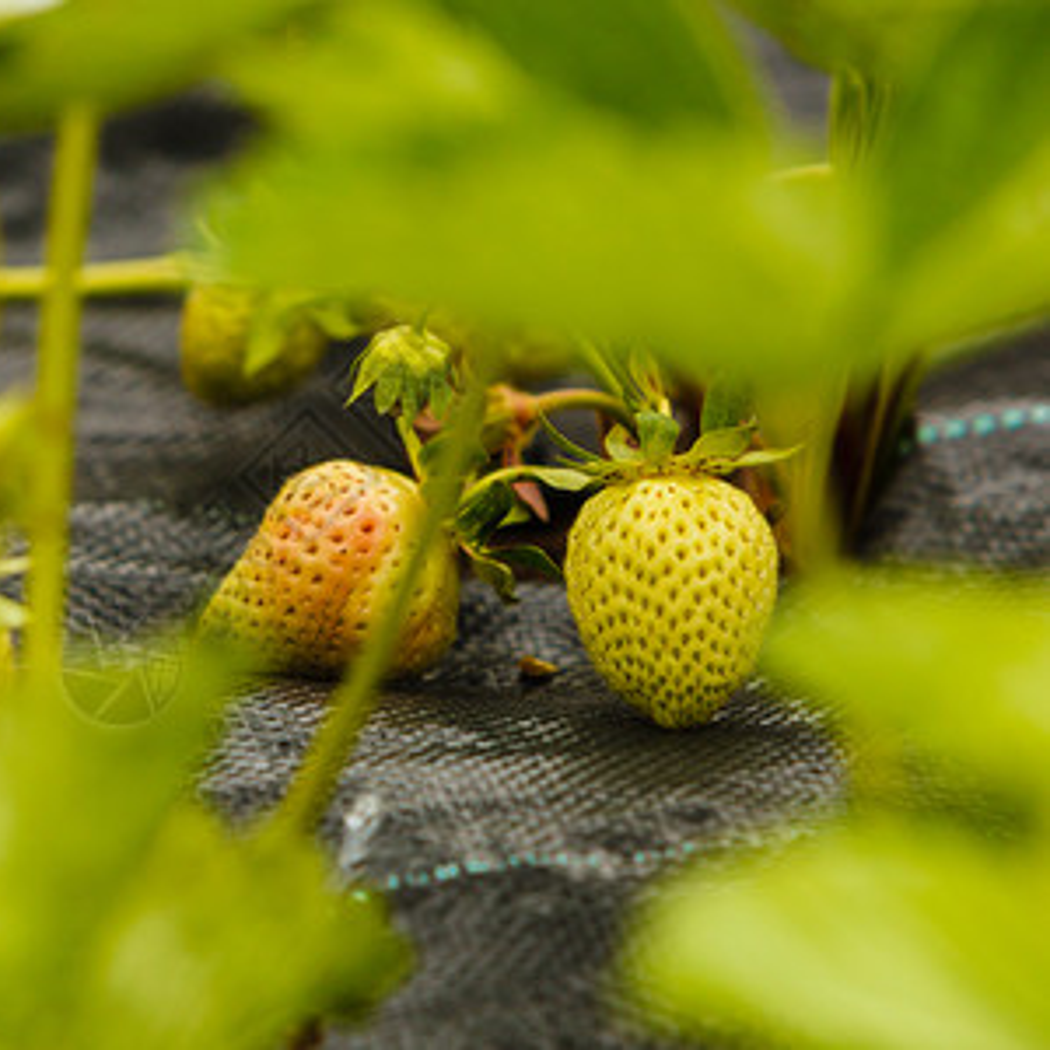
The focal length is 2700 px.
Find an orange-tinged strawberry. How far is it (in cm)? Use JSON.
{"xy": [337, 575], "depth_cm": 35.3}
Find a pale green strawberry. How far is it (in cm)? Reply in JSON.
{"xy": [670, 565], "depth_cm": 32.9}
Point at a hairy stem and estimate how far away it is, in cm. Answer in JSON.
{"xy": [61, 390], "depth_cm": 23.1}
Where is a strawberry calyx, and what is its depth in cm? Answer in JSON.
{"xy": [652, 453], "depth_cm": 34.2}
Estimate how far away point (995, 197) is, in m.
0.192
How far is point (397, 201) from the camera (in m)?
0.184
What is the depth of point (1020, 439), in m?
0.424
